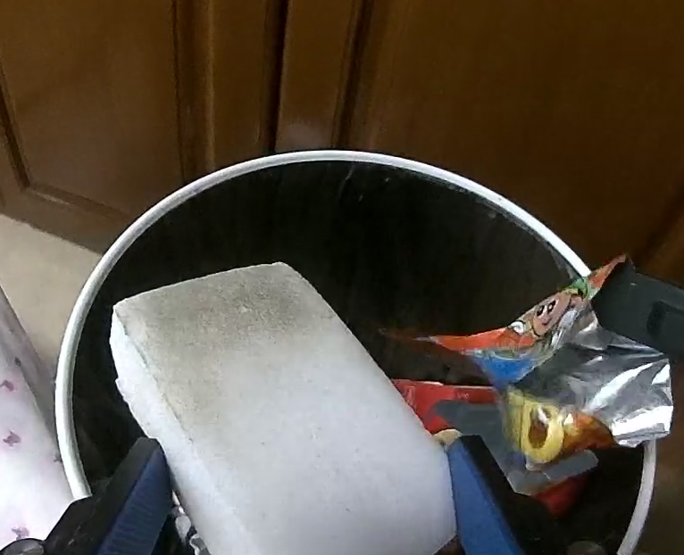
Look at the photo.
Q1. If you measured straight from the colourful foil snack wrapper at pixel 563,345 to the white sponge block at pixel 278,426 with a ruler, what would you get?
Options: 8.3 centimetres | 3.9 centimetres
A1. 8.3 centimetres

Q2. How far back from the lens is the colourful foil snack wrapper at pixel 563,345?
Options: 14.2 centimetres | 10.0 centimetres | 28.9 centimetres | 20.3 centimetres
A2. 14.2 centimetres

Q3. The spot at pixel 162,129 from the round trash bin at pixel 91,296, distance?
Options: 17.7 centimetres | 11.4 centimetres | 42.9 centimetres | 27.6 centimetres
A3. 42.9 centimetres

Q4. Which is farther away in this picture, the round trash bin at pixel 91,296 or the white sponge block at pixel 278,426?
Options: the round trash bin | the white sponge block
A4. the round trash bin

